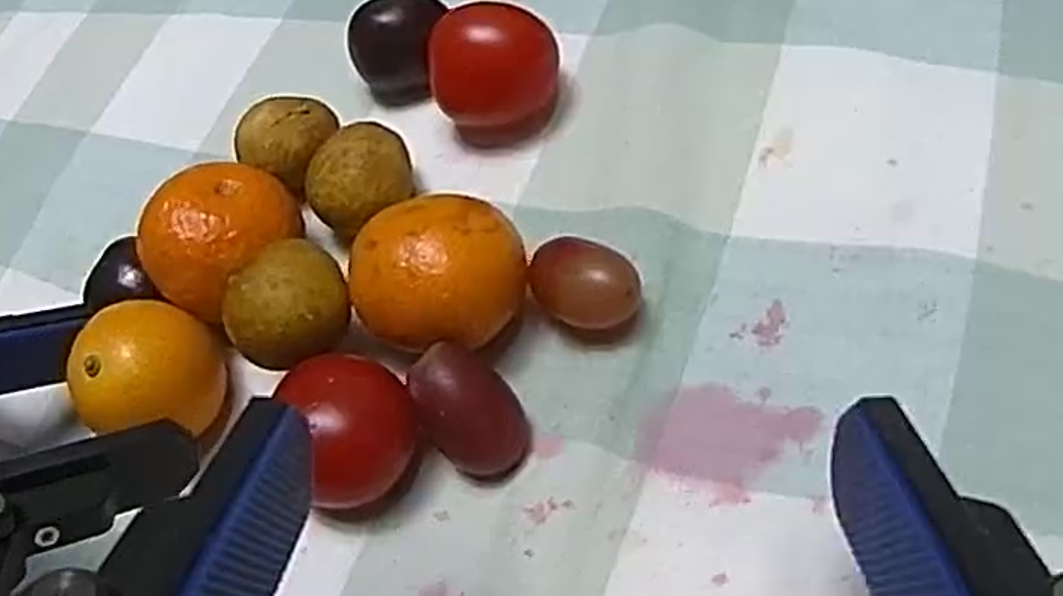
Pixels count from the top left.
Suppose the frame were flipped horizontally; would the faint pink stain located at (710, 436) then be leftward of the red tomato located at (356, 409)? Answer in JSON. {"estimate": "yes"}
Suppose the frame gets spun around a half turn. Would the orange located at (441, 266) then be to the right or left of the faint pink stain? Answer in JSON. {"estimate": "right"}
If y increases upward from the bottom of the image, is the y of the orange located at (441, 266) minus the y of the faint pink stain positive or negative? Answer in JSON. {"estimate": "positive"}
